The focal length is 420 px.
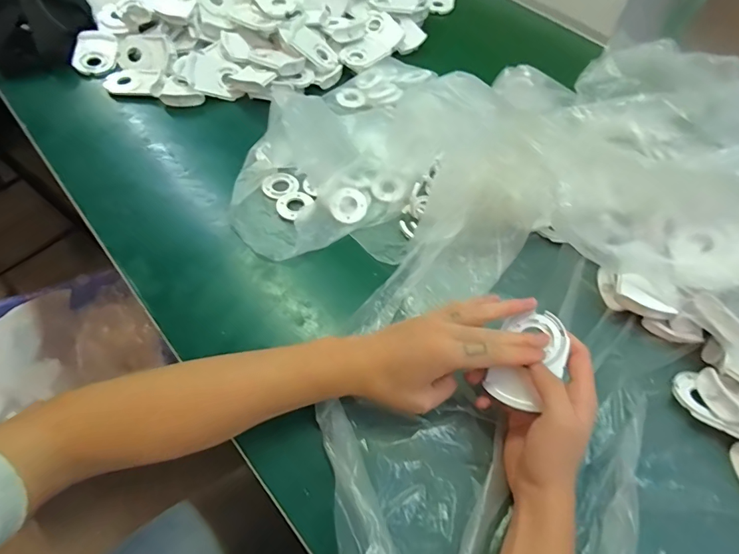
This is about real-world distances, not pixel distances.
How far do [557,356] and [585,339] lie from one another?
0.108m

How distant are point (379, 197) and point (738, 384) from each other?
41.6 cm

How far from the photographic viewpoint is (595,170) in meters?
0.489

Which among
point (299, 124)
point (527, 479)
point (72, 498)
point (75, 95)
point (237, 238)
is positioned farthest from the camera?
point (72, 498)

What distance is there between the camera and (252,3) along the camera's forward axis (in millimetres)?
681

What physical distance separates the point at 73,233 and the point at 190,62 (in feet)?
3.621

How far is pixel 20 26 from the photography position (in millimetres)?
628

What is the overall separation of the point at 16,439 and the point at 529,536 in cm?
35.9

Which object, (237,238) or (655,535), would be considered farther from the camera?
(237,238)

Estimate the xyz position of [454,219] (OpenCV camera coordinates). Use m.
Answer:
(0.092, -0.062, 0.455)

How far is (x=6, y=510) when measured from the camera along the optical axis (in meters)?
0.248

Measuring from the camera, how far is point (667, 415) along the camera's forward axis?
395 millimetres

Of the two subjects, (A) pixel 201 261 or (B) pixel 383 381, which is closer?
(B) pixel 383 381

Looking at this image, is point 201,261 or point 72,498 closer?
point 201,261

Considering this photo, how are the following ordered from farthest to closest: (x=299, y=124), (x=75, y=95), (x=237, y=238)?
(x=75, y=95) > (x=237, y=238) > (x=299, y=124)

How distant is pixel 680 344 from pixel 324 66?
609 millimetres

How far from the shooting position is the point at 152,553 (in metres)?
0.444

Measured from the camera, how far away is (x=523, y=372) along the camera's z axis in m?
0.351

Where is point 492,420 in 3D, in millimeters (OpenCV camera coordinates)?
(110, 129, 377)

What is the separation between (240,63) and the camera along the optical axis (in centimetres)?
63.9

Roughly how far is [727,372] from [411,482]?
32.3 centimetres

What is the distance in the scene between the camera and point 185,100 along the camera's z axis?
606 mm

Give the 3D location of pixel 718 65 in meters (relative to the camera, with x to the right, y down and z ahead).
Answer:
(0.352, -0.213, 0.422)
